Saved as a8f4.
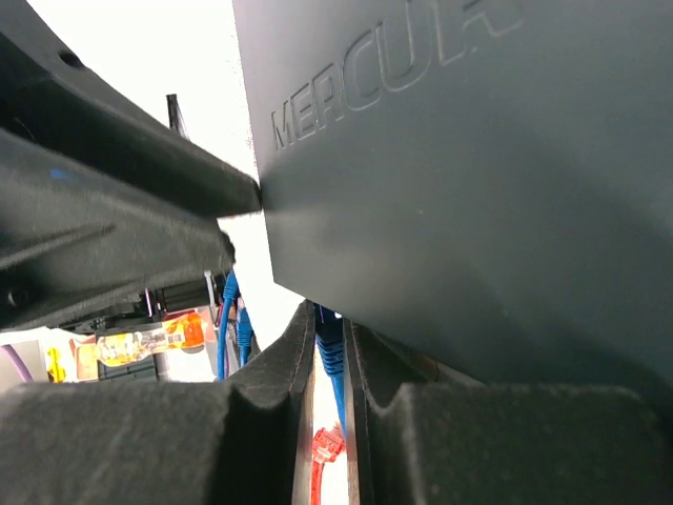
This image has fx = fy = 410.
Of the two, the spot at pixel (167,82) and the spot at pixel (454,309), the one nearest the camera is the spot at pixel (454,309).
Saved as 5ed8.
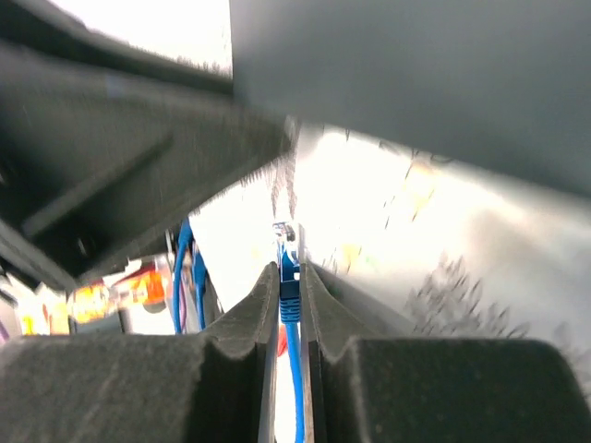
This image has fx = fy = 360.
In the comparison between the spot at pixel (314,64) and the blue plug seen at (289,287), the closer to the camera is the spot at pixel (314,64).
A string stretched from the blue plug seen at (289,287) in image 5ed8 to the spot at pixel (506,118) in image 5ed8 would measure 0.09 m.
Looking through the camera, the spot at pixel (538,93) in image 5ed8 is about 0.06 m away.
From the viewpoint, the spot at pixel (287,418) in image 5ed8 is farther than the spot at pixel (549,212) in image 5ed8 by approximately 0.15 m.
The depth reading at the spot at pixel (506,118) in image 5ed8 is 0.07 m.
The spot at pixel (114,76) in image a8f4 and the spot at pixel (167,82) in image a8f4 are 0.07 m apart.
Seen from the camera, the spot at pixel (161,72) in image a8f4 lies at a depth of 0.56 m.
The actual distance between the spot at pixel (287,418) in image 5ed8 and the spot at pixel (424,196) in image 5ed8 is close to 0.17 m.
